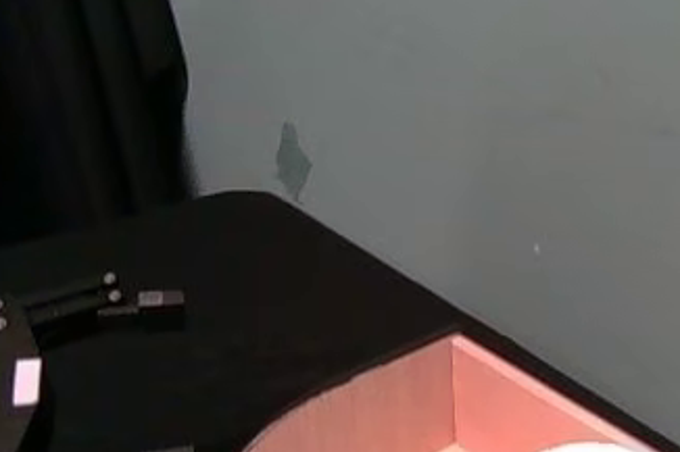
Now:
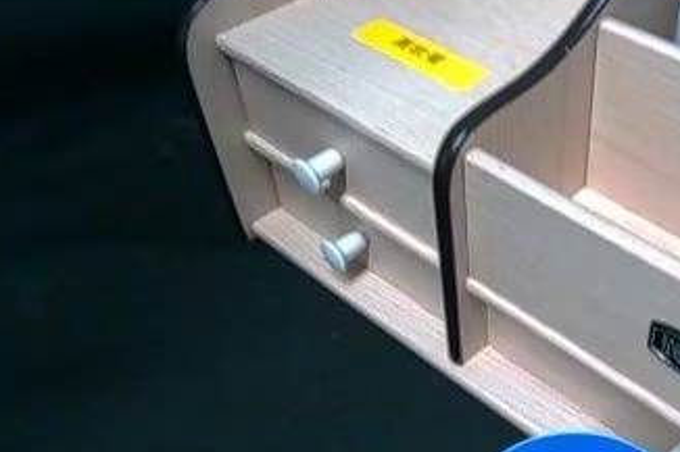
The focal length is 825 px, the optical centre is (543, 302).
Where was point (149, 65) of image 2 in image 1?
out of view
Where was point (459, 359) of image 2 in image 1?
out of view
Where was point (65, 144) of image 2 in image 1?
out of view
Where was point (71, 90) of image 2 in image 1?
out of view
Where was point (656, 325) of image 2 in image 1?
out of view
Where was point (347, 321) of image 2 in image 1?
out of view
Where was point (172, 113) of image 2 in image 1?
out of view
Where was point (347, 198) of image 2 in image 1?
out of view
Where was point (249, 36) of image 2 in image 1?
out of view
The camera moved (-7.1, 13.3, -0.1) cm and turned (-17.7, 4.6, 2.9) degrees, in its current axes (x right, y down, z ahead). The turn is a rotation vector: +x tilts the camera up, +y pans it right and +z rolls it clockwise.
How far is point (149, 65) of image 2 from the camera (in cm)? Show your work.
Same point in image 1: out of view, so can't triangulate
Depth by eye ≈ 40.3 cm
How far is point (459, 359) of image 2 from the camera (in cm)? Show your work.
Same point in image 1: out of view, so can't triangulate
Depth by eye ≈ 27.0 cm
